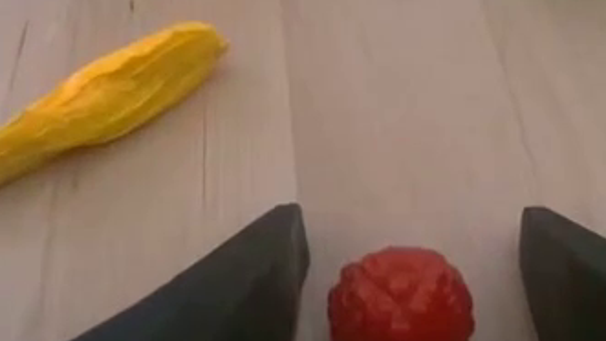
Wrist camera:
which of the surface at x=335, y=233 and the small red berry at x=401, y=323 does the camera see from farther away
the surface at x=335, y=233

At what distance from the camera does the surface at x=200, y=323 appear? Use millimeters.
66 millimeters

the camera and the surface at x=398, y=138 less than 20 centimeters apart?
yep

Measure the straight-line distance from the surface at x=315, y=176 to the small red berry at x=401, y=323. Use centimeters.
4 centimeters

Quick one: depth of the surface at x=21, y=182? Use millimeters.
121 millimeters

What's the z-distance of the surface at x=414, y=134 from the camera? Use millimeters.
119 millimeters

